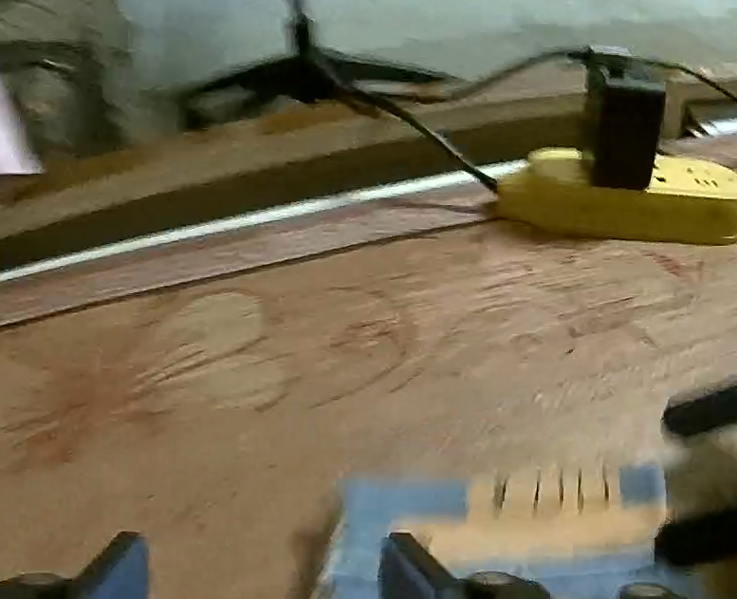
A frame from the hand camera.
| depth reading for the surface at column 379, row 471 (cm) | 28.7 |
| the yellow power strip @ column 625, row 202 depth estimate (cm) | 40.4 |
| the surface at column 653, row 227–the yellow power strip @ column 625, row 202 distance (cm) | 2.5 |
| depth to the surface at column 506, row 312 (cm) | 36.5 |
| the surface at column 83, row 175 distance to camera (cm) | 44.1 |
